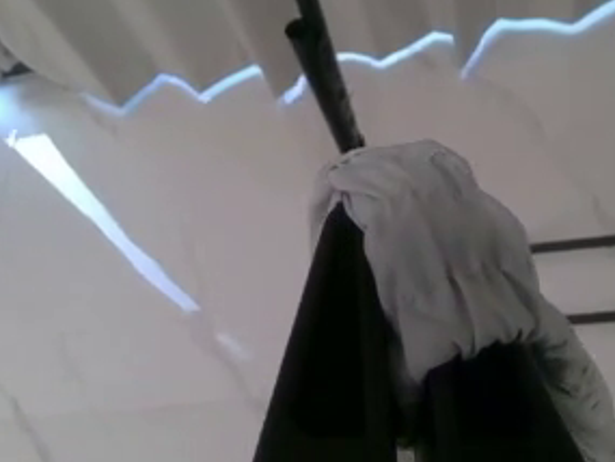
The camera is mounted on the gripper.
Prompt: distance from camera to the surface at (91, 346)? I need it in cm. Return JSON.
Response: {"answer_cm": 145}

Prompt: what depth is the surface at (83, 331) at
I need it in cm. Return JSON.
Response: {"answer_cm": 147}

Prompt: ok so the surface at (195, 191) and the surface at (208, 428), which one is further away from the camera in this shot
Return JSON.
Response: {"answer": "surface at (195, 191)"}

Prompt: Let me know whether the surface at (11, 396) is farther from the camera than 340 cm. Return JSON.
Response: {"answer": false}

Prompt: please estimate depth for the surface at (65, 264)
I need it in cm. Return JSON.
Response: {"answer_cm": 156}

